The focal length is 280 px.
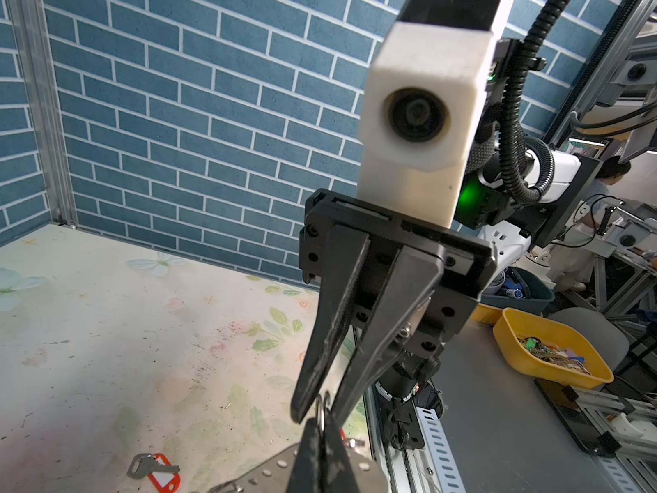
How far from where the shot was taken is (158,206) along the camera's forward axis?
2.187ft

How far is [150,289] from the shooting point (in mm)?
531

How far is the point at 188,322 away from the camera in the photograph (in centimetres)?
48.9

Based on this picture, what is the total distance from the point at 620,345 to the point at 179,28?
1.50 metres

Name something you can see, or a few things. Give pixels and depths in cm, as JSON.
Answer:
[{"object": "table", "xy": [63, 341], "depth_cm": 38.9}]

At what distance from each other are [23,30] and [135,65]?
17.7 cm

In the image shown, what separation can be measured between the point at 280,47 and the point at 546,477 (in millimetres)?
849

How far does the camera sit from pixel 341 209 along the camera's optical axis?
144 millimetres

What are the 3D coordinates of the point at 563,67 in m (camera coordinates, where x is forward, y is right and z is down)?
(0.573, 0.445, -0.315)

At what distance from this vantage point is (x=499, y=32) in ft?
0.28

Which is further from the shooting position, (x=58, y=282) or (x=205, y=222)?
(x=205, y=222)

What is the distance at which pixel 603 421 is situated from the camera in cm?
60.0

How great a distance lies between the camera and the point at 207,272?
62.9 cm

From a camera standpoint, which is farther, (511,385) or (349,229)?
(511,385)

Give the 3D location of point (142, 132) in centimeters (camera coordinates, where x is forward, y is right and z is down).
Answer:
(59.6, -39.9, -22.5)

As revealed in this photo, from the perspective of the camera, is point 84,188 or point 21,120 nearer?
point 21,120

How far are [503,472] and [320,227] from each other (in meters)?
0.54

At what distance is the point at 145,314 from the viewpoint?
477mm
